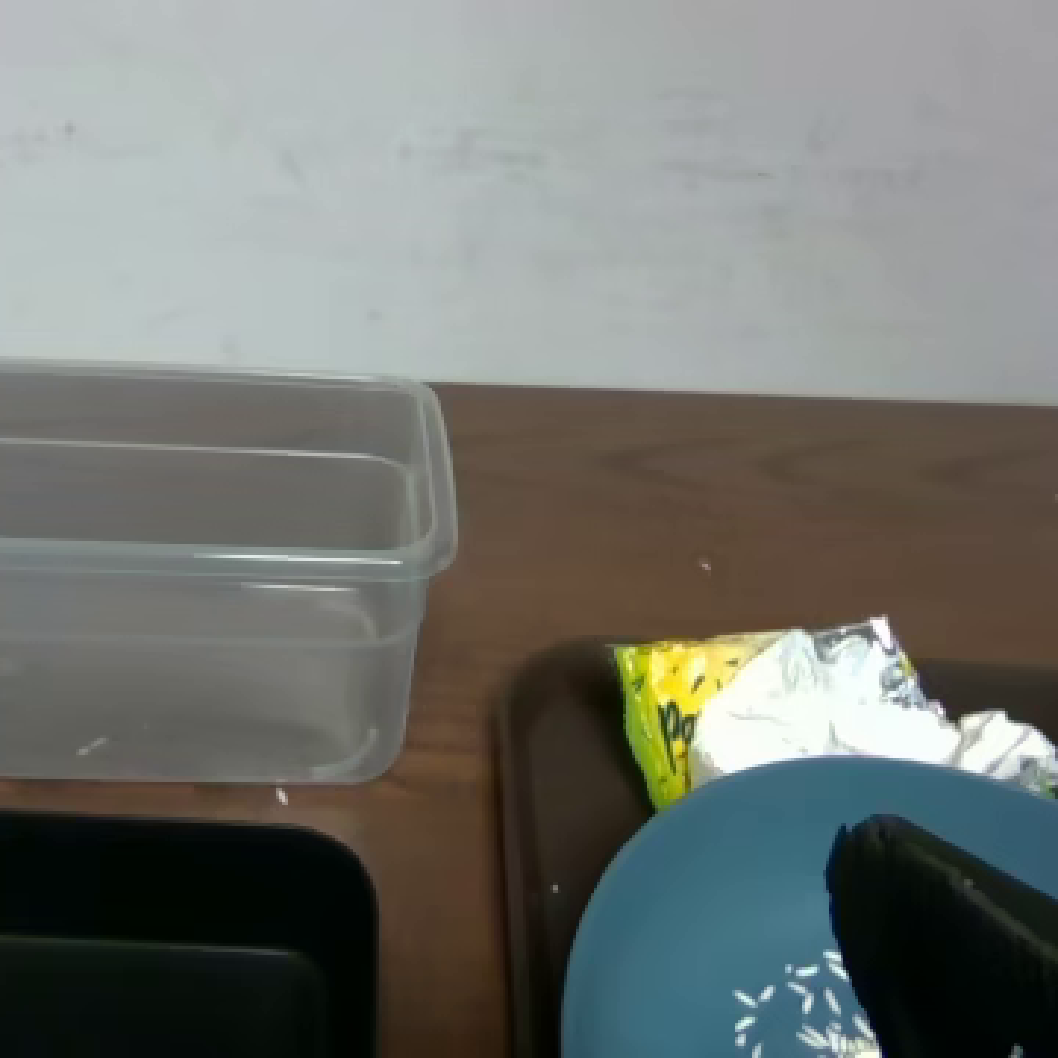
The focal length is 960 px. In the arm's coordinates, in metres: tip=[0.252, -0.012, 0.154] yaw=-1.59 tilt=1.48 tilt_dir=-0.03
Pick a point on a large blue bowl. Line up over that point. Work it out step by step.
Large blue bowl: at (733, 880)
Where the gripper would land: below the picture
Error right in the picture: about 0.106 m
Error up in the picture: about 0.111 m
Picture right, in the arm's axes = (cos(yaw), sin(yaw)) = (cos(-1.59), sin(-1.59)) = (-0.019, -1.000)
Picture up, in the arm's axes = (-sin(yaw), cos(yaw)) = (1.000, -0.019)
Move = error right * picture right + error up * picture up = 0.106 * (-0.019, -1.000) + 0.111 * (1.000, -0.019) = (0.109, -0.108) m
Target = tip + move = (0.252, -0.012) + (0.109, -0.108) = (0.361, -0.120) m
Length of the move = sqrt(0.109^2 + (-0.108)^2) = 0.153 m
Lined up already (within 0.02 m)? 0.153 >= 0.02, so no
